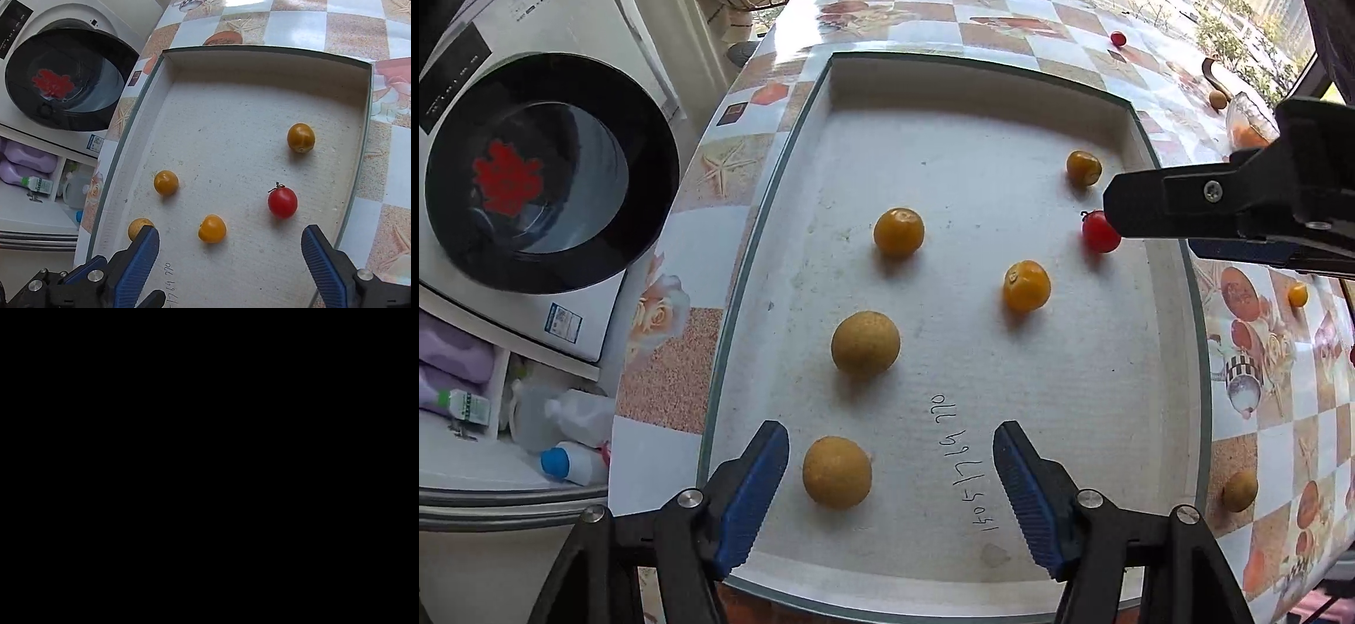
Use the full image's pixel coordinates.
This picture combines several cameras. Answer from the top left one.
The distance between the lens and the red cherry tomato at 282,202 is 6.1 inches.
To grasp the red cherry tomato at 282,202, the gripper must open about 0.9 inches.
